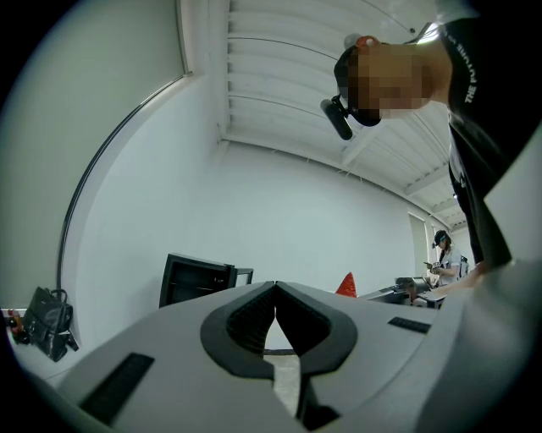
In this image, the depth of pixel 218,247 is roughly 1.37 metres.
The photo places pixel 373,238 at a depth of 1.66 metres.
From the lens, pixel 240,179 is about 1.65 metres away.
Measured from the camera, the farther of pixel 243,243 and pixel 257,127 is pixel 257,127.
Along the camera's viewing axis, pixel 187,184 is 1.22 metres out.
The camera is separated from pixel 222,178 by 1.61 metres.
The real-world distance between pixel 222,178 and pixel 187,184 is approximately 0.49 metres.
